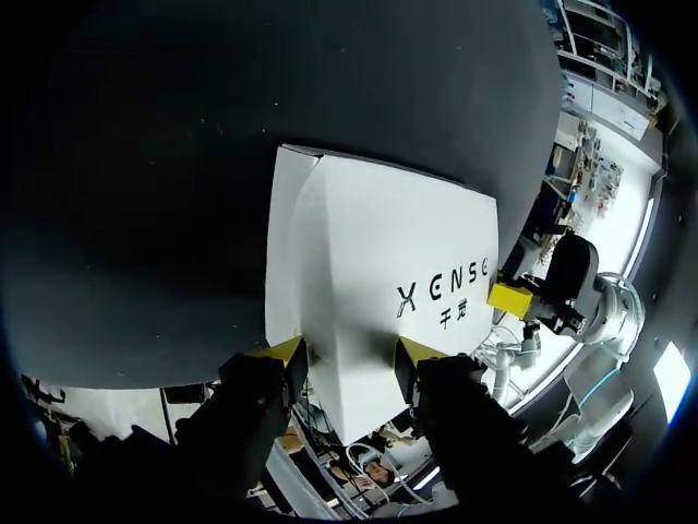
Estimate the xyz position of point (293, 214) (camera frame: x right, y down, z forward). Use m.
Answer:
(-0.025, -0.018, 0.096)

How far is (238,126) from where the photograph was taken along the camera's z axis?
0.09 m

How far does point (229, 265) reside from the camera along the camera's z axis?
12.2cm

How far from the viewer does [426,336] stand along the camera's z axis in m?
0.14

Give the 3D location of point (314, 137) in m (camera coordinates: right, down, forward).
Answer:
(-0.020, -0.064, 0.111)

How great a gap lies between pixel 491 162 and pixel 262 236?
267 mm

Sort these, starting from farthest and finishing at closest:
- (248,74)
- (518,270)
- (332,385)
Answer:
(518,270) → (332,385) → (248,74)

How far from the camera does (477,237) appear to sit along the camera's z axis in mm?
185

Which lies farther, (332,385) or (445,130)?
(445,130)

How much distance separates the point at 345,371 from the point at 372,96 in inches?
5.96

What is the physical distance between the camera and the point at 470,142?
186mm

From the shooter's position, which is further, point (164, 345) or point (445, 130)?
point (445, 130)

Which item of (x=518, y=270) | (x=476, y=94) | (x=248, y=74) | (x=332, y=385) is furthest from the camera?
(x=518, y=270)

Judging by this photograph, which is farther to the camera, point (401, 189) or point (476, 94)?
point (476, 94)

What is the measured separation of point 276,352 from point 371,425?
0.09 metres

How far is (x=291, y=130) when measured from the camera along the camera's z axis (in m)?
0.10

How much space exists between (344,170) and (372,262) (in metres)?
0.04

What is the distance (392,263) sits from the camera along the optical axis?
0.11 meters

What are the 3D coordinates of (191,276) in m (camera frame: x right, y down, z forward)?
(-0.092, 0.012, 0.110)

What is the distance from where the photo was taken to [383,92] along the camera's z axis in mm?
114

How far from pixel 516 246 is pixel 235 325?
47.92 inches

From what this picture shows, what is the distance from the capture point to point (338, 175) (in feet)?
0.28

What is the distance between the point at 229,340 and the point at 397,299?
0.423 feet
